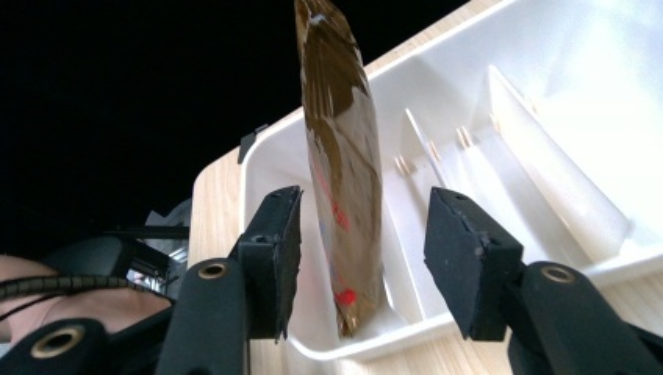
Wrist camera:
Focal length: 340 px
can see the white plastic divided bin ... Yes.
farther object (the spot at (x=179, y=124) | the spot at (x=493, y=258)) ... spot at (x=179, y=124)
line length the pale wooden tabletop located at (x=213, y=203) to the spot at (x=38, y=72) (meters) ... 0.882
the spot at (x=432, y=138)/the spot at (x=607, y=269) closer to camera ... spot at (x=607, y=269)
